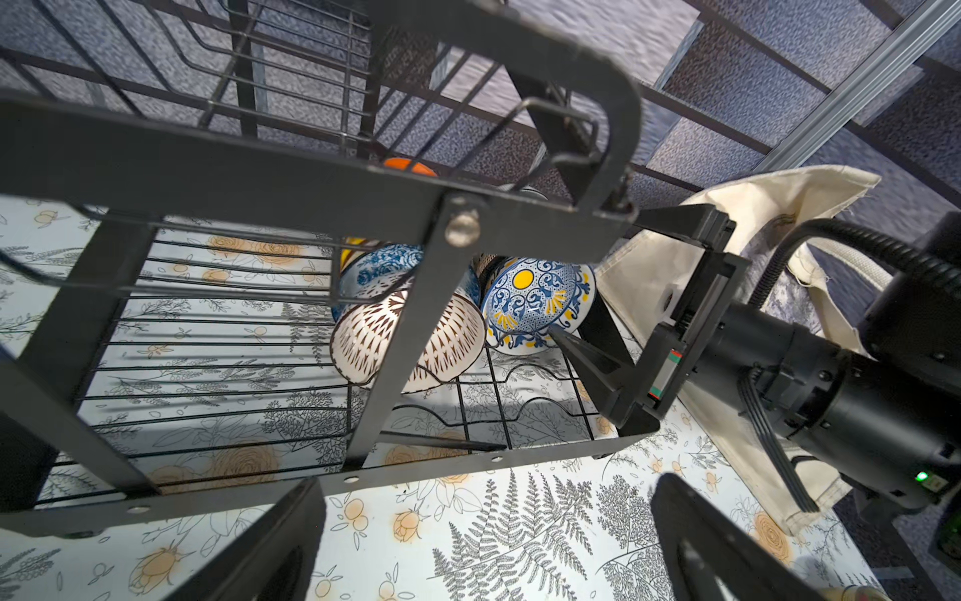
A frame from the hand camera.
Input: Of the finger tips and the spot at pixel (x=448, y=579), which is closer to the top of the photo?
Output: The finger tips
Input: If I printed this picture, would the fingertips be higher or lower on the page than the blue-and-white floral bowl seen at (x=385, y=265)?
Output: Lower
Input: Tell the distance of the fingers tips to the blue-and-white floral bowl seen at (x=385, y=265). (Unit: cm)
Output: Approx. 16.5 cm
